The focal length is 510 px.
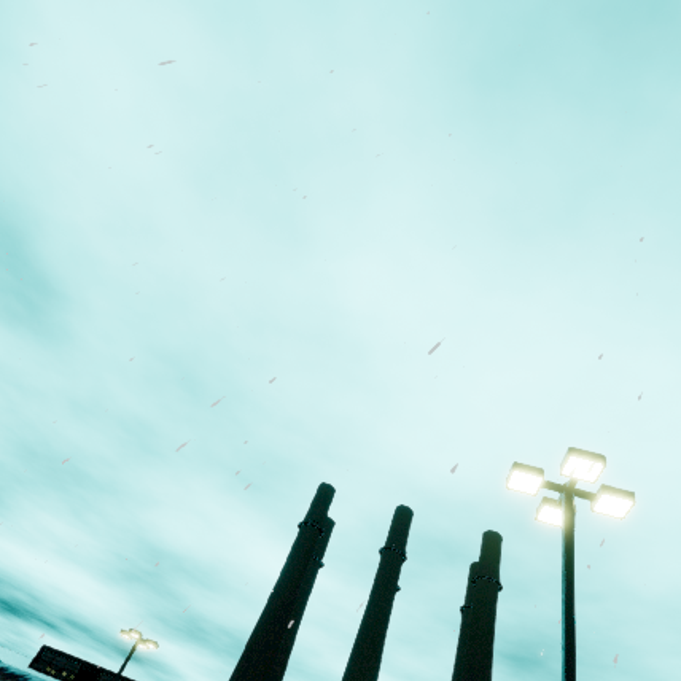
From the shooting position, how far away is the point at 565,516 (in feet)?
32.5

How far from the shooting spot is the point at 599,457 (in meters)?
9.66

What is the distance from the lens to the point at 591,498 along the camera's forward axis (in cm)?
1032

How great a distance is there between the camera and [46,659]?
4565 centimetres
